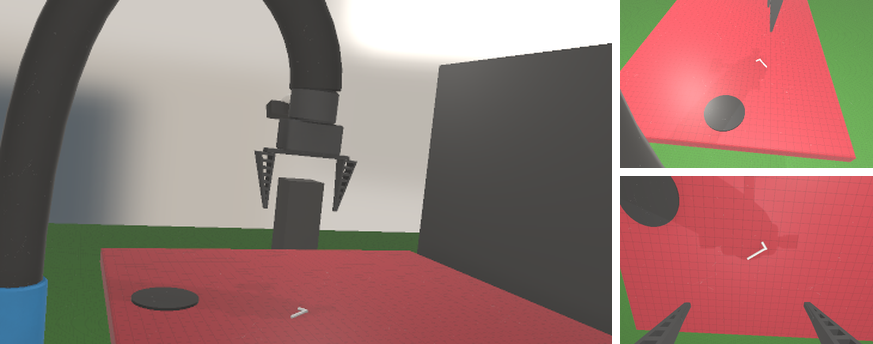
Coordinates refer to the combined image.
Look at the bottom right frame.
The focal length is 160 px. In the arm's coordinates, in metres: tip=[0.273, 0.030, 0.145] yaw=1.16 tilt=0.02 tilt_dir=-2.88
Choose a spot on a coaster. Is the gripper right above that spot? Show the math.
Coaster: at (647, 192)
Spot straight below the gripper: (748, 254)
Offset right in the picture ≈ -0.160 m
Offset up in the picture ≈ 0.102 m
Picture right, in the arm's axes = (cos(yaw), sin(yaw)) = (cos(1.16), sin(1.16)) = (0.399, 0.917)
Picture up, in the arm's axes = (-sin(yaw), cos(yaw)) = (-0.917, 0.399)
Move = offset right * picture right + offset up * picture up = -0.160 * (0.399, 0.917) + 0.102 * (-0.917, 0.399) = (-0.157, -0.106) m
Target = tip + move = (0.273, 0.030) + (-0.157, -0.106) = (0.116, -0.076) m
Length of the move = sqrt((-0.157)^2 + (-0.106)^2) = 0.189 m
Lined up (within 0.02 m)? 0.189 >= 0.02, so no
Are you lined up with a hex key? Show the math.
Hex key: at (759, 252)
Spot straight below the gripper: (748, 254)
Offset right in the picture ≈ 0.020 m
Offset up in the picture ≈ 0.005 m
Picture right, in the arm's axes = (cos(yaw), sin(yaw)) = (cos(1.16), sin(1.16)) = (0.399, 0.917)
Picture up, in the arm's axes = (-sin(yaw), cos(yaw)) = (-0.917, 0.399)
Move = offset right * picture right + offset up * picture up = 0.020 * (0.399, 0.917) + 0.005 * (-0.917, 0.399) = (0.003, 0.020) m
Target = tip + move = (0.273, 0.030) + (0.003, 0.020) = (0.276, 0.050) m
Length of the move = sqrt(0.003^2 + 0.020^2) = 0.02022 m
Lined up (within 0.02 m)? 0.02022 >= 0.02, so no
